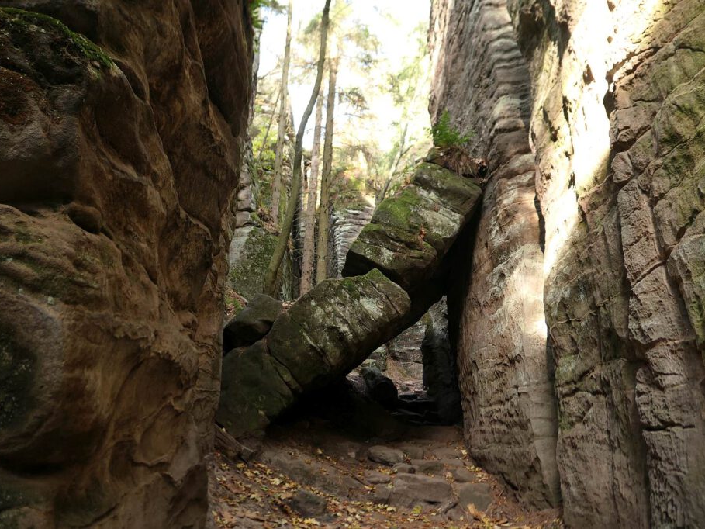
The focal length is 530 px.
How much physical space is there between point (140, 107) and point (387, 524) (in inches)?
238

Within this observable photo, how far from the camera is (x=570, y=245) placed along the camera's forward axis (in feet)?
23.2

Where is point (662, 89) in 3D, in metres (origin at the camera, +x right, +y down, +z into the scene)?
(3.03, -1.71, 5.24)

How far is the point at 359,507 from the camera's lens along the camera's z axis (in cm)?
750

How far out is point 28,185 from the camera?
2.34m

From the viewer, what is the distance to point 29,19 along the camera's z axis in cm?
240

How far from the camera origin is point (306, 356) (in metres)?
9.10

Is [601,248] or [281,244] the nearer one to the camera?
[601,248]

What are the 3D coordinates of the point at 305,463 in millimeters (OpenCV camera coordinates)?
(-741, 3157, 8324)

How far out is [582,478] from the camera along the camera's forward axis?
613 cm

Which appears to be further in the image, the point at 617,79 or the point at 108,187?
the point at 617,79

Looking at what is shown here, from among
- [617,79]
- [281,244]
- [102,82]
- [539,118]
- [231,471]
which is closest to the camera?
[102,82]

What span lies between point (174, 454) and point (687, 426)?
13.3 feet

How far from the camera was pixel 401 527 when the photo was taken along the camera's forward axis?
6.81 m

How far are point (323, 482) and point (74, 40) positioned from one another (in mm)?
7136

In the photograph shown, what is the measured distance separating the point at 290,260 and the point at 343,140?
21.9ft

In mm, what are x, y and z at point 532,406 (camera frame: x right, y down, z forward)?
(2600, 2048, 7697)

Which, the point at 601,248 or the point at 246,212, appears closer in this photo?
the point at 601,248

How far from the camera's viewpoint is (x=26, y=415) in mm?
2032

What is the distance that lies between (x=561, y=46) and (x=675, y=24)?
9.43 feet

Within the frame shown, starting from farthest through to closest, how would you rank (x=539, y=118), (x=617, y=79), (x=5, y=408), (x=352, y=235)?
(x=352, y=235), (x=539, y=118), (x=617, y=79), (x=5, y=408)

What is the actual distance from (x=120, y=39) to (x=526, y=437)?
23.3 ft

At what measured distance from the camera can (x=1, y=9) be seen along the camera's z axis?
2308 mm
